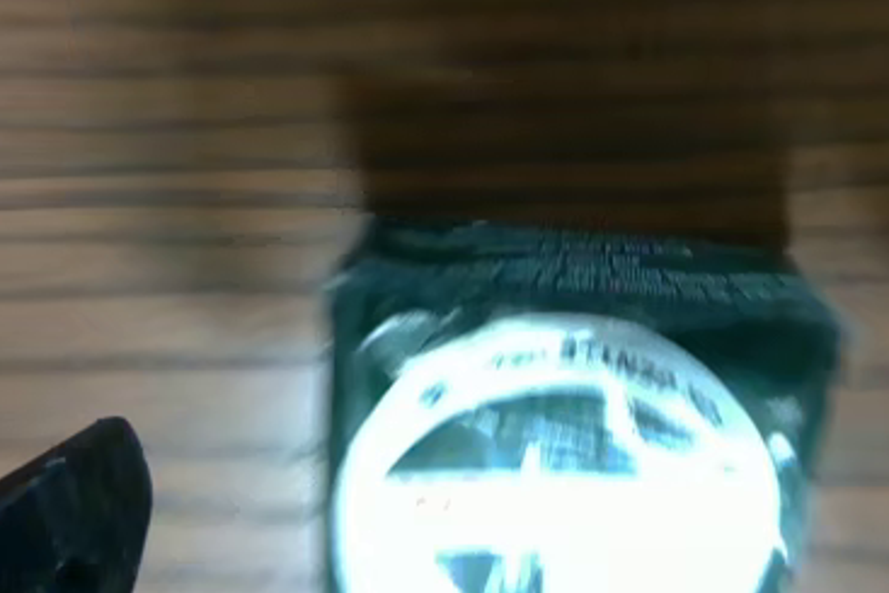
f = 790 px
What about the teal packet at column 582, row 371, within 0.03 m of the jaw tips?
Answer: Yes.
